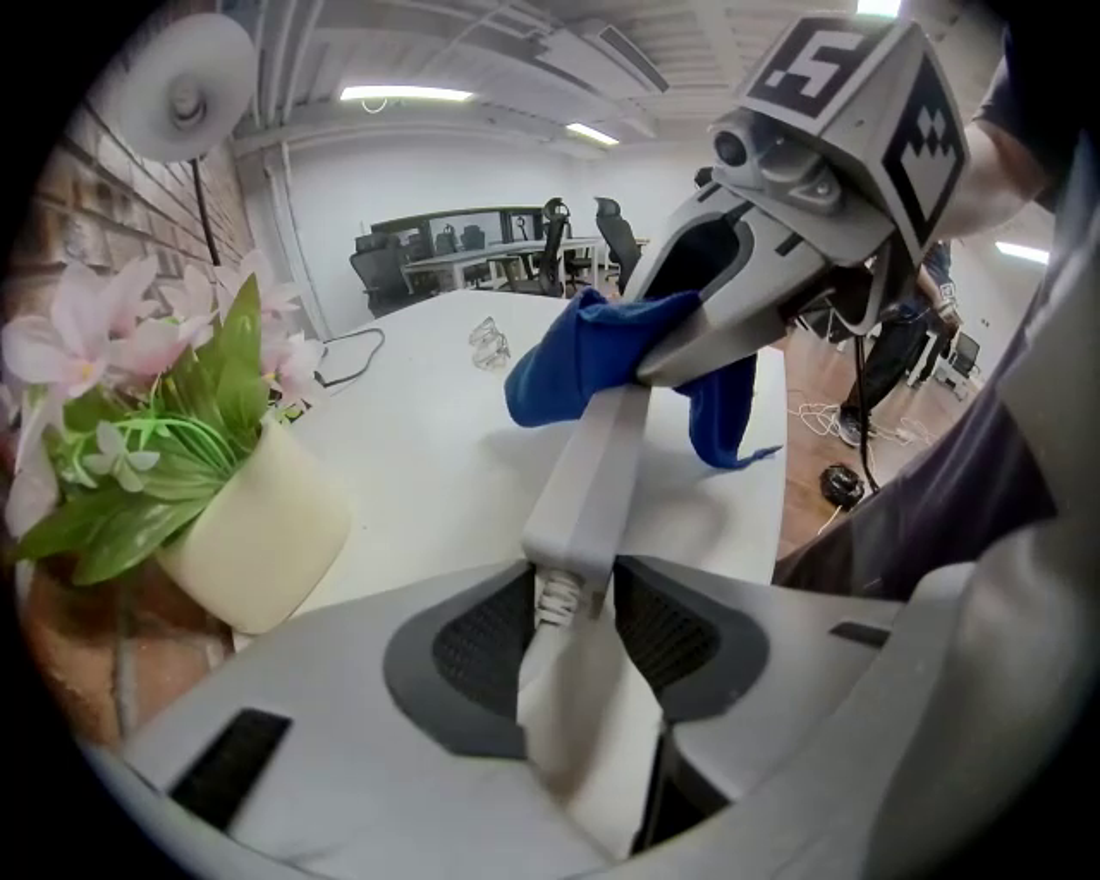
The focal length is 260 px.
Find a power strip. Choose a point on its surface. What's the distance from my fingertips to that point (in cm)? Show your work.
Where the fingertips would meet: pixel (587, 548), depth ≈ 11.0 cm
Power strip: pixel (595, 473), depth ≈ 10.6 cm
Ahead = object depth - fingertip depth = 10.6 - 11.0 = -0.4 cm
Right of the fingertips ≈ 0.3 cm
Down from the fingertips ≈ -3.5 cm
Straight-line distance = √(ahead² + right² + down²) = √((-0.4)² + 0.3² + (-3.5)²) = 3.5 cm
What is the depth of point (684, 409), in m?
0.212
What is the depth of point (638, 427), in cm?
11.1
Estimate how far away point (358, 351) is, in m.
0.366
